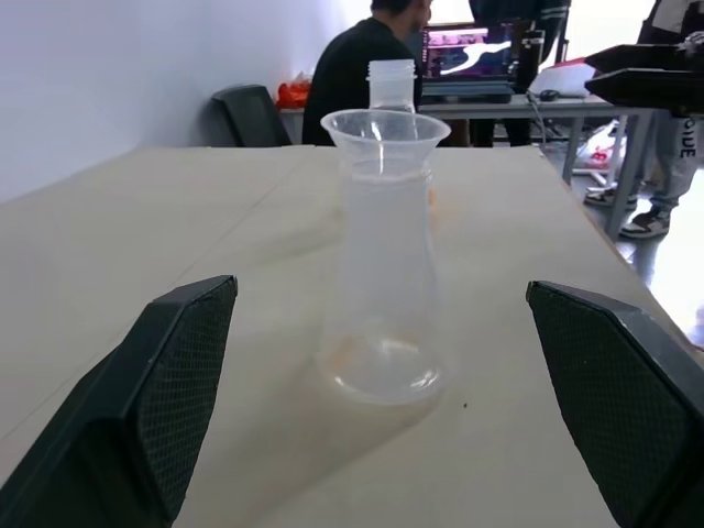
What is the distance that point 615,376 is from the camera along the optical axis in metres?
0.070

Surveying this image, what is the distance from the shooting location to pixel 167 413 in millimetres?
66

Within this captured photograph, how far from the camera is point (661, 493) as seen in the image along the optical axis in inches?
2.38

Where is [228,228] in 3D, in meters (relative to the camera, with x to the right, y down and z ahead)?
(-0.144, -0.044, 0.508)

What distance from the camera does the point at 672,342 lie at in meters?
0.068

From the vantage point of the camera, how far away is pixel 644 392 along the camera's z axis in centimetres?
6.4

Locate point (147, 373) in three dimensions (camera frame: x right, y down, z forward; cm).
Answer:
(-2.9, 1.5, 6.1)

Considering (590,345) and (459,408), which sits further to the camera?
(459,408)

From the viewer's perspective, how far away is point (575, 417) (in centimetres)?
8.1

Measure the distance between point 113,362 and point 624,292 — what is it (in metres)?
0.398

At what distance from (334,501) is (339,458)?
0.075 ft

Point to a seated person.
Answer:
(363,67)

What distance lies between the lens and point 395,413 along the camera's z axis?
0.249 meters

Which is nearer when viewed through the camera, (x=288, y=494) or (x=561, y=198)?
(x=288, y=494)

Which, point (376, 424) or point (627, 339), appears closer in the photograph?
point (627, 339)

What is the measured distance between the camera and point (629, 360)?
0.067 m

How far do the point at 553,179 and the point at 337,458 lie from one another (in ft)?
1.825
